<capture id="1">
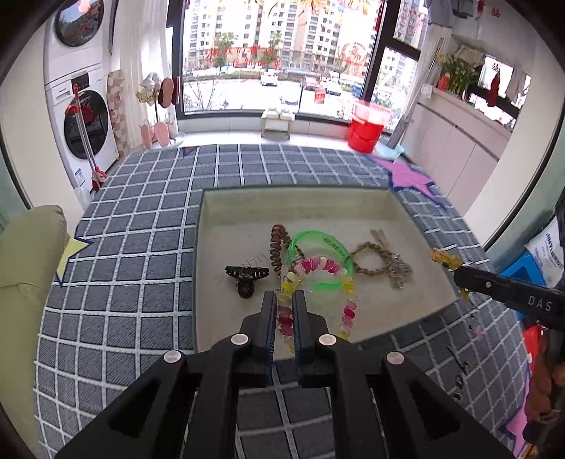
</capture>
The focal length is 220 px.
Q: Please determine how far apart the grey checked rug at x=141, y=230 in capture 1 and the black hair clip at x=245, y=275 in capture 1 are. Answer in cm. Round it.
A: 17
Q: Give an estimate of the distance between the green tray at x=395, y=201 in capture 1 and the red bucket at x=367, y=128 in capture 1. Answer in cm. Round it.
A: 165
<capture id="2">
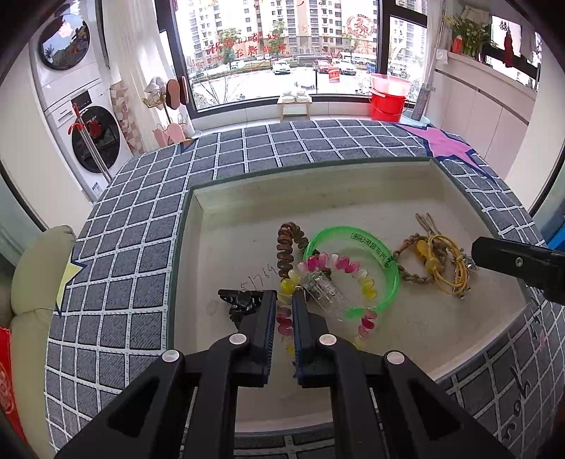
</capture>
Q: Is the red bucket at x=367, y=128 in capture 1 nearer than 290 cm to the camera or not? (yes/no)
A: Yes
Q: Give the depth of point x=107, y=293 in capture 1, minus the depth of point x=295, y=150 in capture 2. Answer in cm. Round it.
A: -11
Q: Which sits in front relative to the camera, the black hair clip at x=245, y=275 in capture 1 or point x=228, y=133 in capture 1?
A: black hair clip at x=245, y=275 in capture 1
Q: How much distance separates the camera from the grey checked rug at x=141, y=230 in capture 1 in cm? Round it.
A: 25
